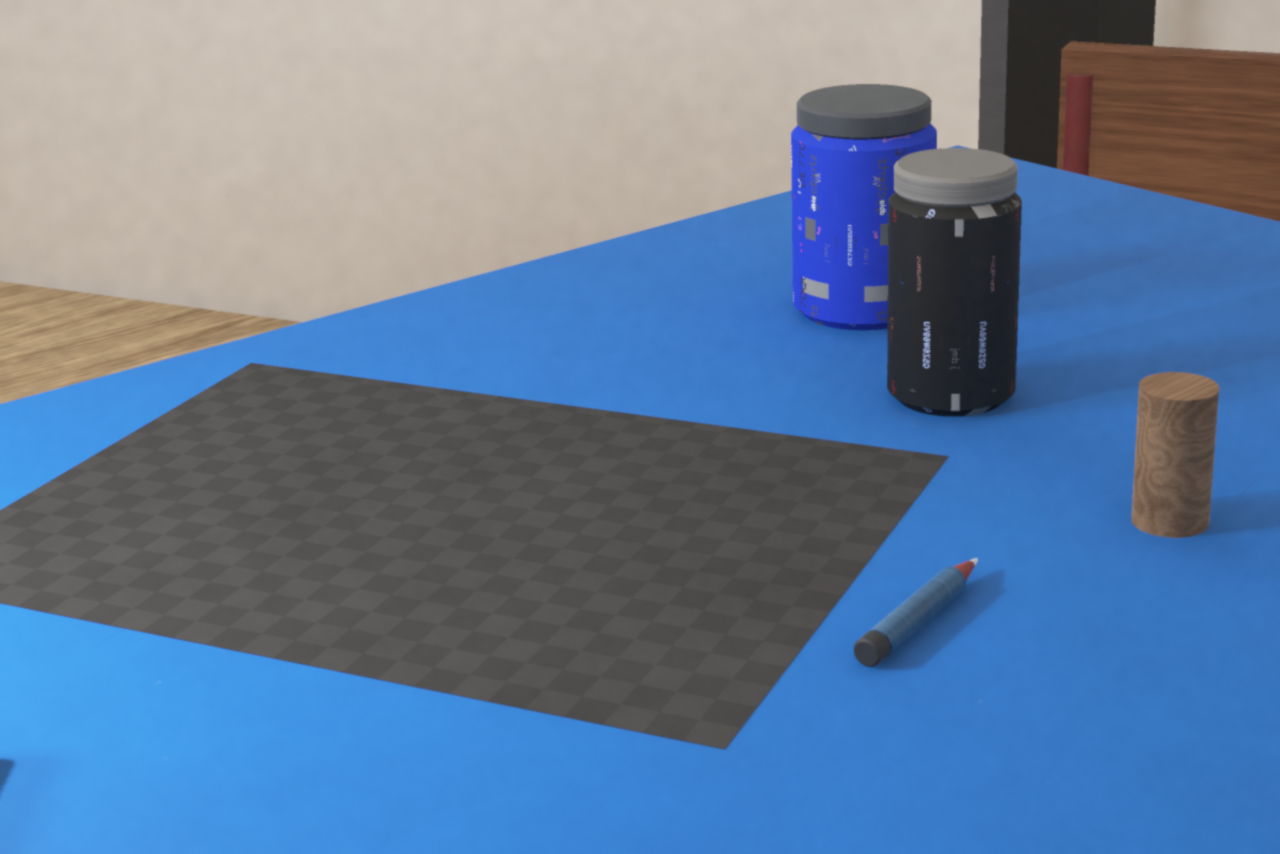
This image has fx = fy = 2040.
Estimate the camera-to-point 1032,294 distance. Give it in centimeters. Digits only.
124.3

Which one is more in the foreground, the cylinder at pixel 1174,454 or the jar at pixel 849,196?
cylinder

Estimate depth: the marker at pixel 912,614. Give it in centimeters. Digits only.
84.3

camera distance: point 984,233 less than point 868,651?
No

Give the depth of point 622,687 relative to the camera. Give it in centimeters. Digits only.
81.8

